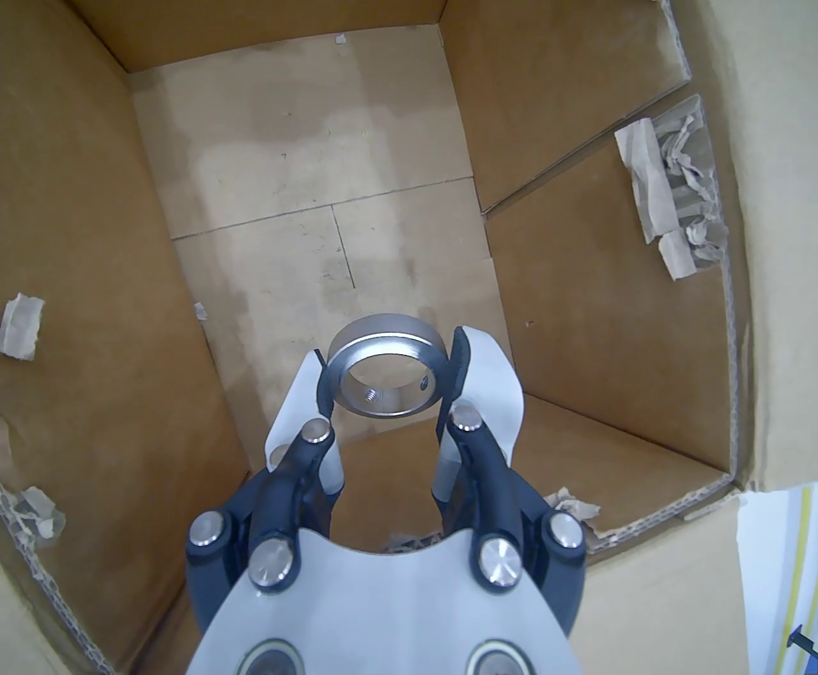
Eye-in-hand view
1. Ignore everything else; how wide is the shiny round metal flange at [379, 333]?
4.3 cm
